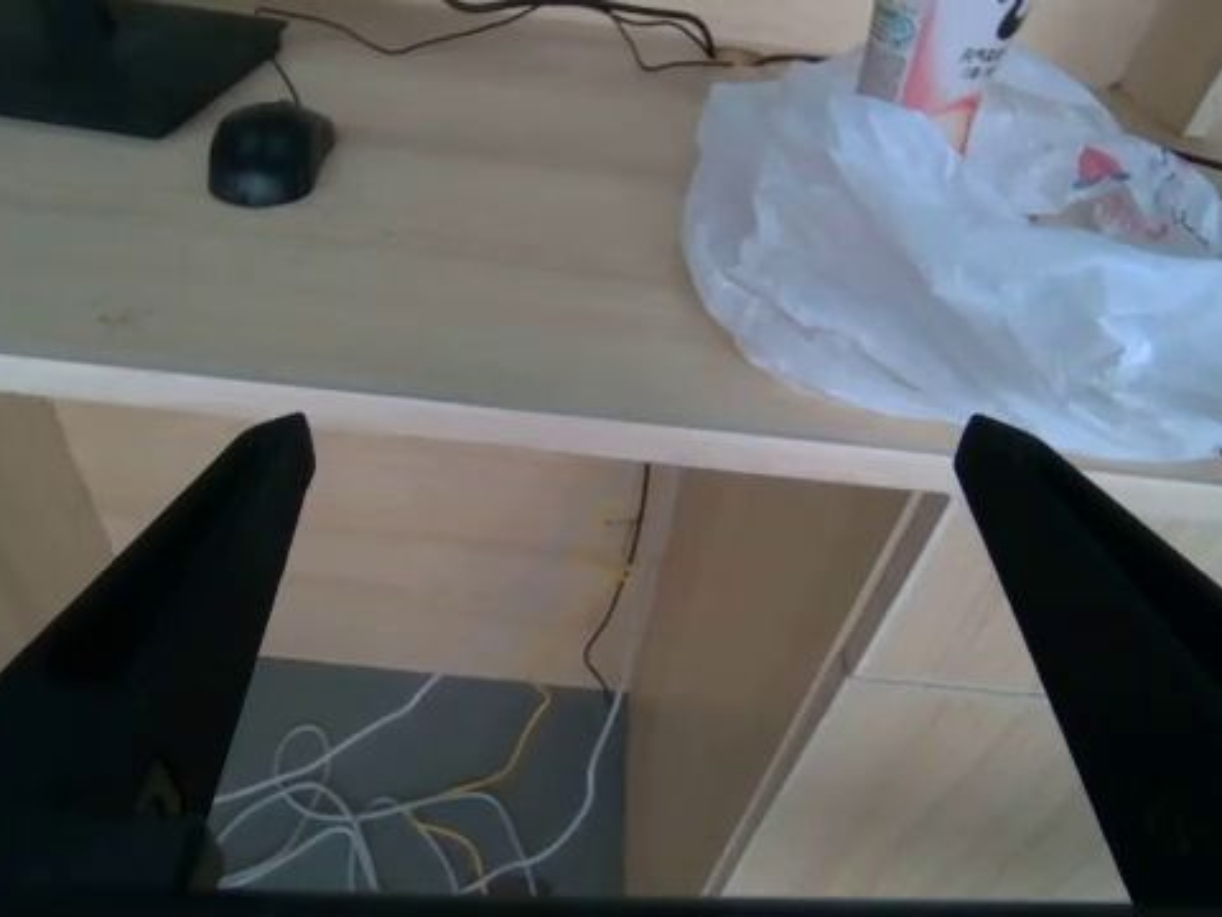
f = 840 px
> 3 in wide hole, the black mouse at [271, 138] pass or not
yep
